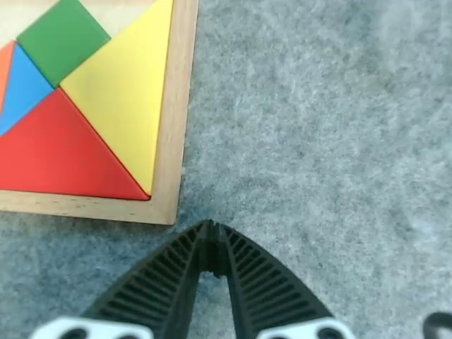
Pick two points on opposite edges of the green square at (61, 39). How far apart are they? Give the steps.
Physical size ≈ 3.4 cm
Endpoints: (34, 63), (90, 15)
Apparent size = √((90 - 34)² + (63 - 15)²) = 74 px
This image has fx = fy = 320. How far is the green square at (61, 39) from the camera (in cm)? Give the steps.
Distance = focal length · physical size / apparent size = 320 · 3.4 / 74 = 14.7 cm
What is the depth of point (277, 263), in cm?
9.9
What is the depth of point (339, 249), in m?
0.132
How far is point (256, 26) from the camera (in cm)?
15.1
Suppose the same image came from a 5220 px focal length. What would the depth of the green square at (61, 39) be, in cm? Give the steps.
Distance = focal length · physical size / apparent size = 5220 · 3.4 / 74 = 239.8 cm
